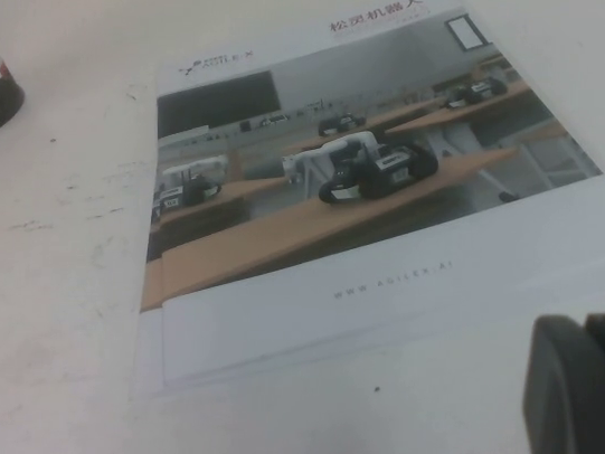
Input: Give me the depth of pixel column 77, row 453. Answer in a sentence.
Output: Measured from the camera, pixel column 77, row 453 is 27 centimetres away.
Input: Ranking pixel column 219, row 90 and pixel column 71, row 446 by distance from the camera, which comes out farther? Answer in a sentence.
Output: Of pixel column 219, row 90 and pixel column 71, row 446, the one sitting further away is pixel column 219, row 90.
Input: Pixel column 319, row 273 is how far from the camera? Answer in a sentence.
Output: From where the picture was taken, pixel column 319, row 273 is about 31 centimetres away.
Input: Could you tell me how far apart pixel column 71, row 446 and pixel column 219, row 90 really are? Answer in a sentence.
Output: From pixel column 71, row 446 to pixel column 219, row 90 it is 26 centimetres.
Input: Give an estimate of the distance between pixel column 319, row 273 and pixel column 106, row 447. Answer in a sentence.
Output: As the crow flies, pixel column 319, row 273 to pixel column 106, row 447 is 11 centimetres.
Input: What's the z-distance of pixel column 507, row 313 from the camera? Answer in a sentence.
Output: The camera is separated from pixel column 507, row 313 by 27 centimetres.
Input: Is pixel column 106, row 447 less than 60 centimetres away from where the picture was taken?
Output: Yep
